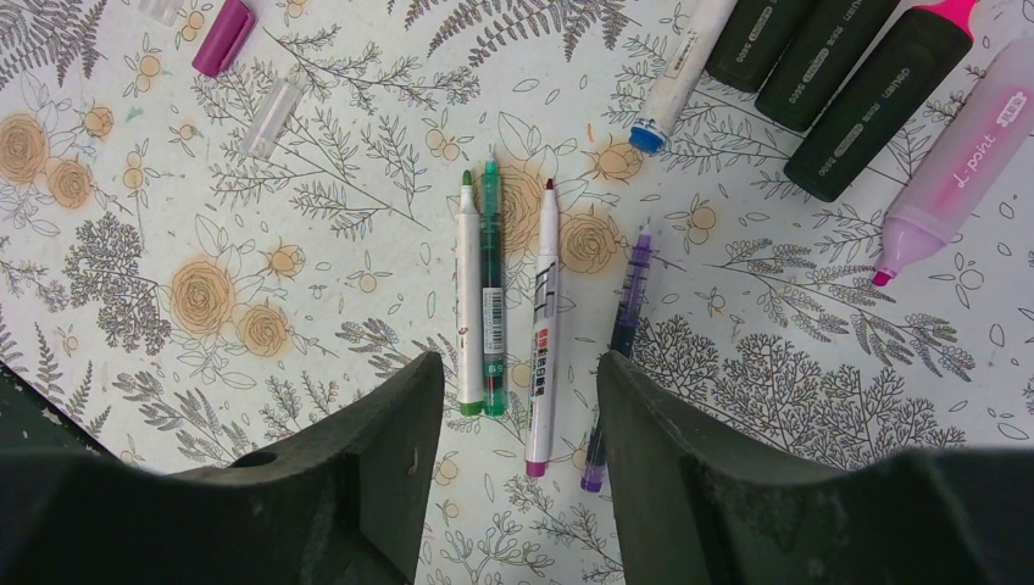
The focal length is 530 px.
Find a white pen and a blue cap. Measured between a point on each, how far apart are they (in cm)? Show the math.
White pen: at (548, 274), depth ≈ 23.3 cm
Blue cap: at (644, 139), depth ≈ 22.2 cm
Difference in the image plane ≈ 6.9 cm
Depth difference = 23.3 - 22.2 = 1.1 cm
Distance = sqrt(difference in the image plane^2 + depth difference^2) = sqrt(6.9^2 + 1.1^2) = 7.0 cm
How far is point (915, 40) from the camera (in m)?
0.20
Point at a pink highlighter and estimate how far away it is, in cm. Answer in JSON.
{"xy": [978, 145], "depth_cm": 19.5}
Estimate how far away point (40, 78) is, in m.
0.30
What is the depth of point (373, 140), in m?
0.26
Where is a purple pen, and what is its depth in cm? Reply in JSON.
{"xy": [626, 322], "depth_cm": 22.7}
